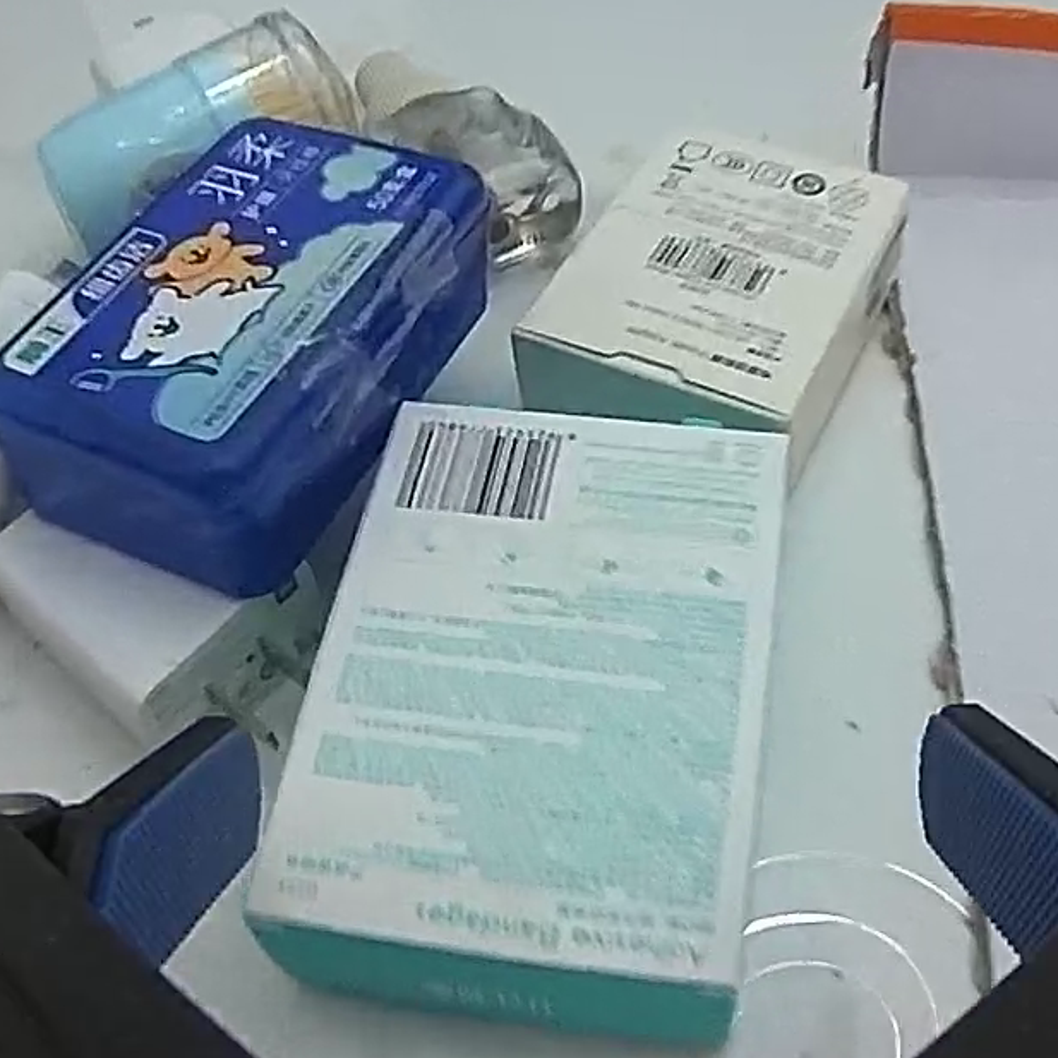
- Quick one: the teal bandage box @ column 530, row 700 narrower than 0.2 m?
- yep
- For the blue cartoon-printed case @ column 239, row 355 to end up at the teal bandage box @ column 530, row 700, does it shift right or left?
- right
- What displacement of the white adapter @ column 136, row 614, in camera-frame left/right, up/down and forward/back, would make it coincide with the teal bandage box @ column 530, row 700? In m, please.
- 0.066 m right, 0.009 m down and 0.017 m back
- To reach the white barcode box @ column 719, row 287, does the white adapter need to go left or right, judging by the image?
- right
